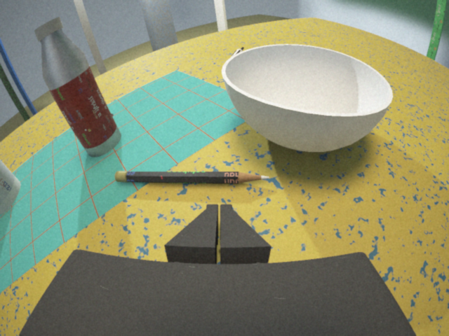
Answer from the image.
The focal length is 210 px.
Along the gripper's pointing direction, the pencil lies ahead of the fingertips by 41 millimeters.
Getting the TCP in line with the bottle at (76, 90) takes 143 millimeters to the left and 93 millimeters up.
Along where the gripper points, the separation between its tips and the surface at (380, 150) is 55 millimeters.
